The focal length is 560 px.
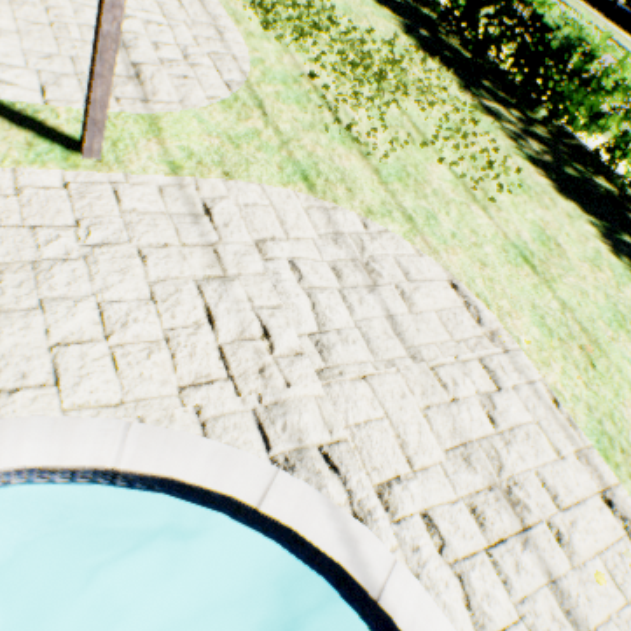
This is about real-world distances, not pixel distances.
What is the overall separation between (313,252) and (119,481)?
279 centimetres

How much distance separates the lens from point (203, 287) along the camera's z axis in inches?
183

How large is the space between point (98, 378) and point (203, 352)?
2.53 feet

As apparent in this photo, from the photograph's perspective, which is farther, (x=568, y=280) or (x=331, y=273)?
(x=568, y=280)

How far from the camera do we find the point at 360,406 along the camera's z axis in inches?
177

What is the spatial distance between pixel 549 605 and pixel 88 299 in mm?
3942

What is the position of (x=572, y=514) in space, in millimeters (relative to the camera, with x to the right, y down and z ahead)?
(2106, 1617, 4608)

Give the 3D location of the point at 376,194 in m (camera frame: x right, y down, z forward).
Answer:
(0.75, -1.48, 6.73)

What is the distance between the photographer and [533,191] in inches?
342

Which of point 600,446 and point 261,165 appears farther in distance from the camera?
point 261,165

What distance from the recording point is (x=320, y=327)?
488cm

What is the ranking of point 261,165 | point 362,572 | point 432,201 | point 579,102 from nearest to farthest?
point 362,572 → point 261,165 → point 432,201 → point 579,102

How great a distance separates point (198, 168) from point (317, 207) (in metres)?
1.31

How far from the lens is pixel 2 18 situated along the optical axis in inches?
239

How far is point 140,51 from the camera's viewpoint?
6.75 metres

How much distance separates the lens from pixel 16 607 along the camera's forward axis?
5.29 meters

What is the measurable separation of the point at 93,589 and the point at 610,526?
4.52 metres

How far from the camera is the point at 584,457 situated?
5.11 m

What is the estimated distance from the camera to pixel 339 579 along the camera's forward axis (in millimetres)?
3767

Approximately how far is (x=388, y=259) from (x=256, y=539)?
10.3ft

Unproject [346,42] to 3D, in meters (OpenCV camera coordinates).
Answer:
(0.57, -4.84, 9.65)

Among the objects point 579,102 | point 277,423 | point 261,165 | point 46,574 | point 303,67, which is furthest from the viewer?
point 579,102

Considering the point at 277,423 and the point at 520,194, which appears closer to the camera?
the point at 277,423
